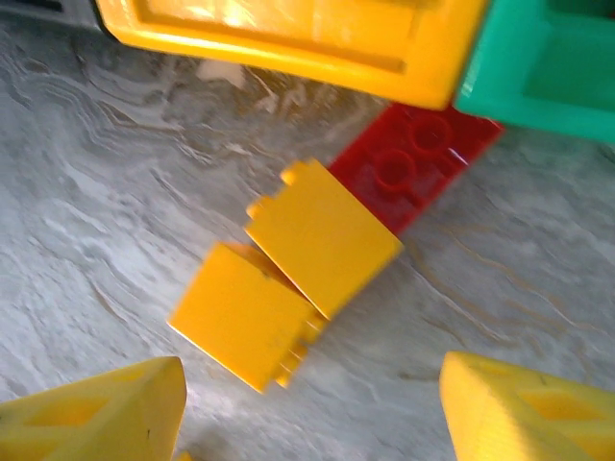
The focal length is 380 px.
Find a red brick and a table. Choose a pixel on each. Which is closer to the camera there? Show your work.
Red brick: pixel (418, 158), depth ≈ 12.0 cm
Table: pixel (106, 192), depth ≈ 16.4 cm
Depths: 12.0 < 16.4
Closer to the camera: red brick
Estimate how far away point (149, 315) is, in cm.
15.6
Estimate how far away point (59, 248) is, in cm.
16.6
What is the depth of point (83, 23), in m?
0.13
